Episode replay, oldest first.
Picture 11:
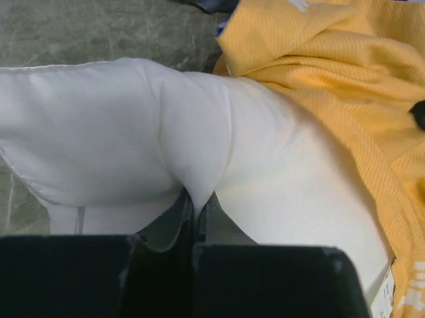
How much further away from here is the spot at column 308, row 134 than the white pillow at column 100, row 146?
~2.7 cm.
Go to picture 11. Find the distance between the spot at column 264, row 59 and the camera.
~16.5 cm.
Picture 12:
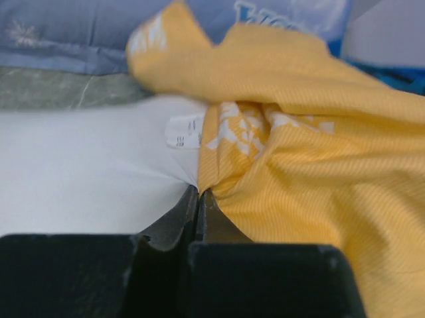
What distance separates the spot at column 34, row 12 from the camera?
~33.2 cm.
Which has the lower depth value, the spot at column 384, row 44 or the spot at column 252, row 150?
The spot at column 252, row 150.
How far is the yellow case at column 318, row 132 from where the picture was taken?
~15.7 cm.
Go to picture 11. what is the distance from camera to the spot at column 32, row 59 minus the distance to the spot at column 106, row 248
~16.4 cm.
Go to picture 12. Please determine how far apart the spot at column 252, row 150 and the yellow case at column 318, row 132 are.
~4.2 cm.
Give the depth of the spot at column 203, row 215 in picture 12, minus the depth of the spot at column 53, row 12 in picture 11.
-10.1 cm.
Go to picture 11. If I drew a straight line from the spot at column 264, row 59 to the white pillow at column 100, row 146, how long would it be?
~11.2 cm.
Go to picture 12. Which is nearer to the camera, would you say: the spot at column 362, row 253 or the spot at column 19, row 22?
The spot at column 362, row 253.
